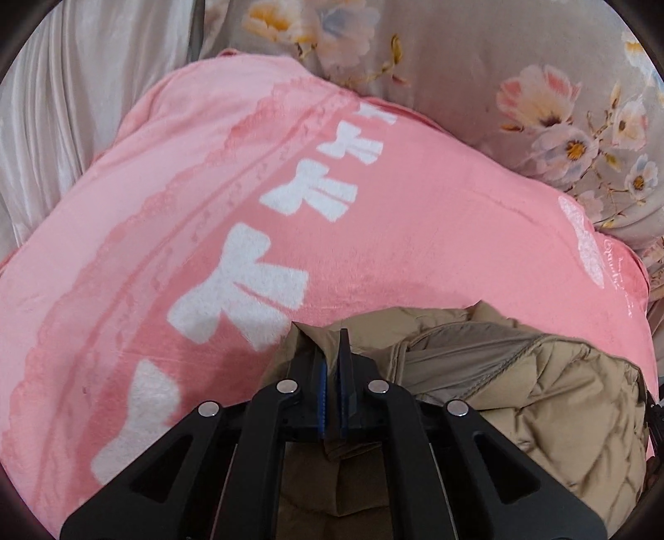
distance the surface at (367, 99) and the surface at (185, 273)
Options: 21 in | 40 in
21 in
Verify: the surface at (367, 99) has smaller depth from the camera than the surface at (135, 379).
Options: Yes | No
No
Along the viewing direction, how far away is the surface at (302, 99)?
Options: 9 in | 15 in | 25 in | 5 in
15 in
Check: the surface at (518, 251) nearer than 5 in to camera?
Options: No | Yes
No
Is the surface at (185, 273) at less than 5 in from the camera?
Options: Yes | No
No
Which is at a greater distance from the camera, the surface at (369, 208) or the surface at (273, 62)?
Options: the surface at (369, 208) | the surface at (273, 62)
the surface at (273, 62)
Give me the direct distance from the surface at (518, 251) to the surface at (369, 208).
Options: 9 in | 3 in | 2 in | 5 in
9 in
